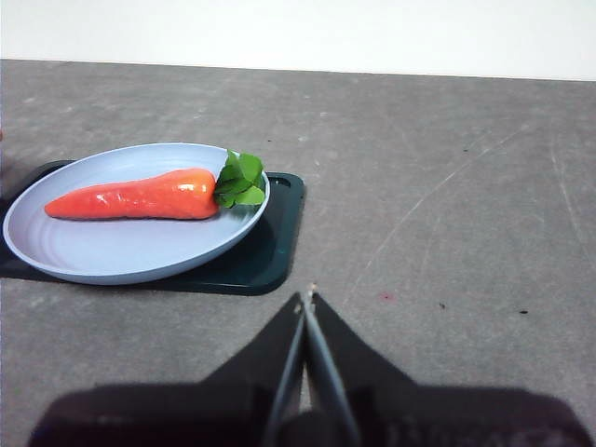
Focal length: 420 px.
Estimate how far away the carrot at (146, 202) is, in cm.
34.2
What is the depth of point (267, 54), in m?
0.725
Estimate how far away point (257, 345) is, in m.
0.093
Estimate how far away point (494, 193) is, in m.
0.404
